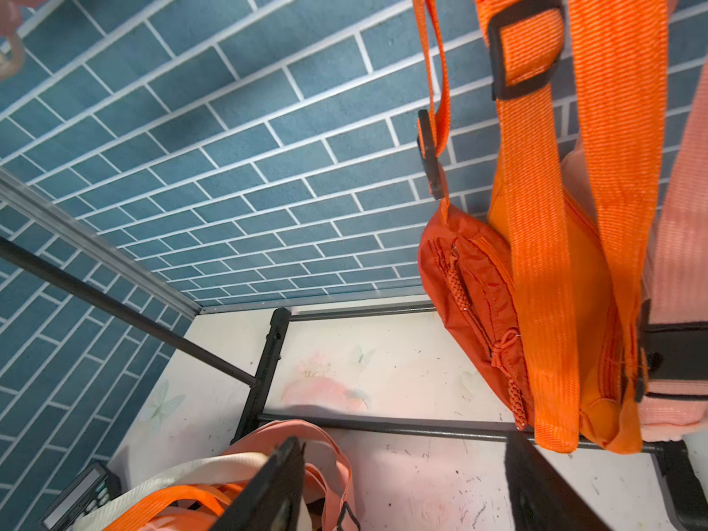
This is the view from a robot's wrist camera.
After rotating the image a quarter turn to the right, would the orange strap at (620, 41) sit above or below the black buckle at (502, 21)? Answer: below
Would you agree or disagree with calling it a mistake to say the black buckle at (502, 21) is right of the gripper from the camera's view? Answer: disagree
